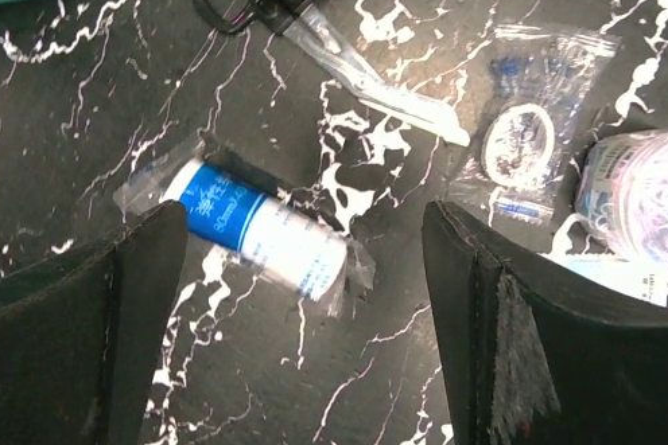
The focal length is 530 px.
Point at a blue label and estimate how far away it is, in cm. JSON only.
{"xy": [221, 206], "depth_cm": 22.8}
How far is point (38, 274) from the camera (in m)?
0.09
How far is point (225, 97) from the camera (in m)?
0.26
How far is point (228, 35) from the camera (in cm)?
25.3
